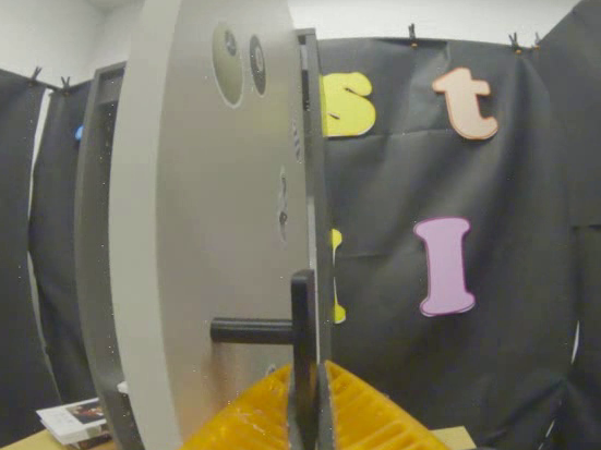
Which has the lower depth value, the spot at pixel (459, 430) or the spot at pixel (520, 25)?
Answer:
spot at pixel (459, 430)
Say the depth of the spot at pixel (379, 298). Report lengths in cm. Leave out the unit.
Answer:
99.0
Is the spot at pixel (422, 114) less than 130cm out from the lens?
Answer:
Yes
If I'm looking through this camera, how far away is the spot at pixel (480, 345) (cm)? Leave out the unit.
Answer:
92.2
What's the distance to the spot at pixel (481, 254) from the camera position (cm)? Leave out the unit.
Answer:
94.4
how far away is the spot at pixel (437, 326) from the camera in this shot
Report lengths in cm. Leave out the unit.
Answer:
95.2
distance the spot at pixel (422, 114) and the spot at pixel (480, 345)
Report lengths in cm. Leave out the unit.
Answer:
82.4
